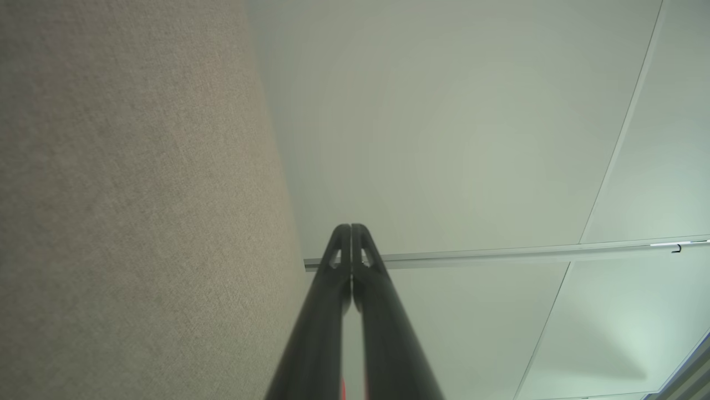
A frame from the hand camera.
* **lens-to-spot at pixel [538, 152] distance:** 0.604 m.
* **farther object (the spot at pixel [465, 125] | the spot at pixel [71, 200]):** The spot at pixel [465, 125].
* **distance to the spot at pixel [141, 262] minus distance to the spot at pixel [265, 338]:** -0.165 m.
